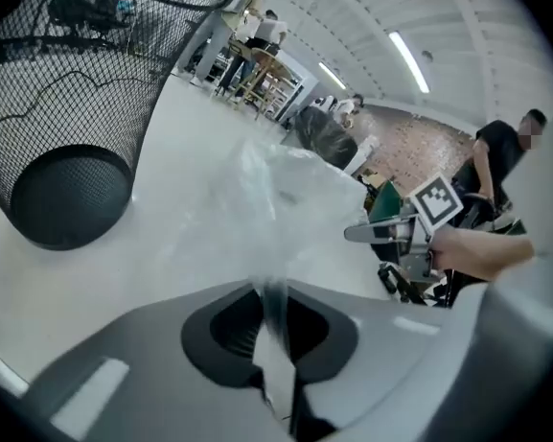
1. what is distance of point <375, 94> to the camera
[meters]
2.85 metres
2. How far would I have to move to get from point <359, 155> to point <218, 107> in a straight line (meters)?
2.69 metres
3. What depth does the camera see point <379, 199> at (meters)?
1.71 metres
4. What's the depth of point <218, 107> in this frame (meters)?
0.91 metres
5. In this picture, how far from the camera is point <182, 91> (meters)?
0.66 metres
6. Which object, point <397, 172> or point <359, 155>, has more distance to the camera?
Point <359, 155>
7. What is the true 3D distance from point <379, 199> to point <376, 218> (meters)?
0.25 metres
